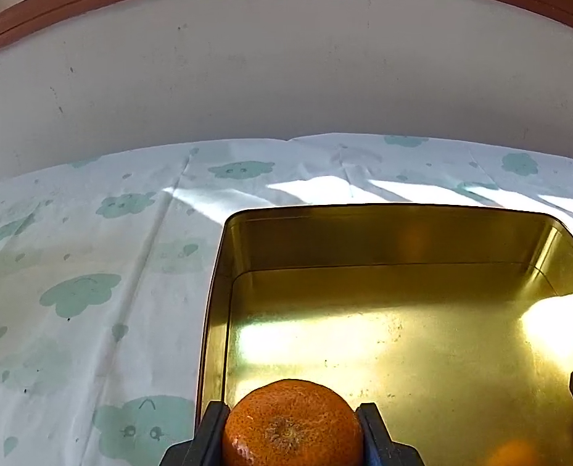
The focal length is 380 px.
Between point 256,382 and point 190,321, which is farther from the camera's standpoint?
point 190,321

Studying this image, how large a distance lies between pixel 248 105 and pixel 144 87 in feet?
0.553

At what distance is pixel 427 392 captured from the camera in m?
0.175

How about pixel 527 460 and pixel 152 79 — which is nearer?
pixel 527 460

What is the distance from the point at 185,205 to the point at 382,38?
1.282 ft

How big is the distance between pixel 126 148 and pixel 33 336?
444 mm

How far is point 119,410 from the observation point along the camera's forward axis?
0.561 feet

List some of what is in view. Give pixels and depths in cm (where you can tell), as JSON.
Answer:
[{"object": "gold tin", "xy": [221, 291]}, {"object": "dark orange mandarin", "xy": [292, 451], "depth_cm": 8.3}]

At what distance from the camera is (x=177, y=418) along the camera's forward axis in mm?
168

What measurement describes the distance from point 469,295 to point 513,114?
1.603 feet

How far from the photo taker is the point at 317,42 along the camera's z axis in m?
0.515

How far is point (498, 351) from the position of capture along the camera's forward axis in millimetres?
194

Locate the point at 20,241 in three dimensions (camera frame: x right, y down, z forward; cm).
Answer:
(-27.1, -0.6, 32.1)

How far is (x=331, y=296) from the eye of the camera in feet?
0.768

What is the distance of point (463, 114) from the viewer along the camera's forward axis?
56.1cm

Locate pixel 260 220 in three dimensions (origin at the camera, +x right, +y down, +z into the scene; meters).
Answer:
(-0.015, -0.008, 0.227)

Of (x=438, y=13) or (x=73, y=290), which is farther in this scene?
(x=438, y=13)

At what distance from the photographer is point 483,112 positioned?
1.823 feet
